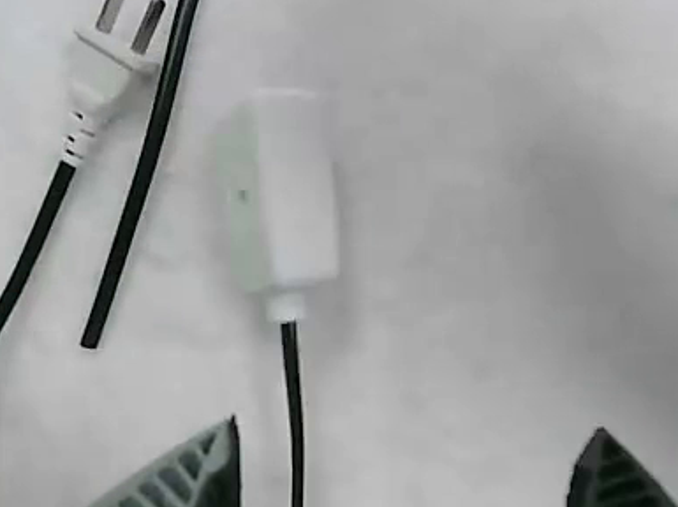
[INFO] measured depth of the spot at <624, 117> (centimetres): 20.0
[INFO] camera-to-spot at <250, 13> distance (centimetres): 20.6
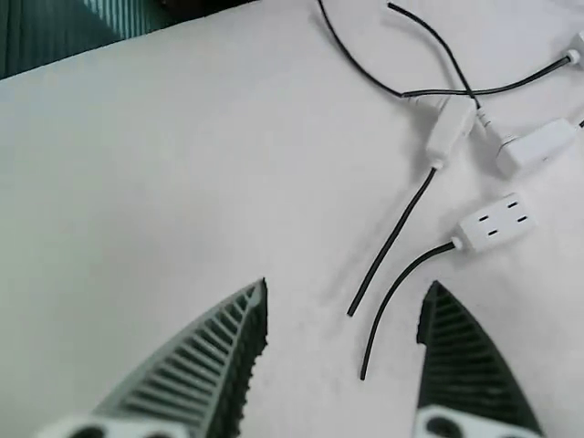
[INFO] measured depth of the spot at <448, 92> (centimetres): 30.4
[INFO] camera-to-spot at <171, 226> distance (centimetres): 33.9
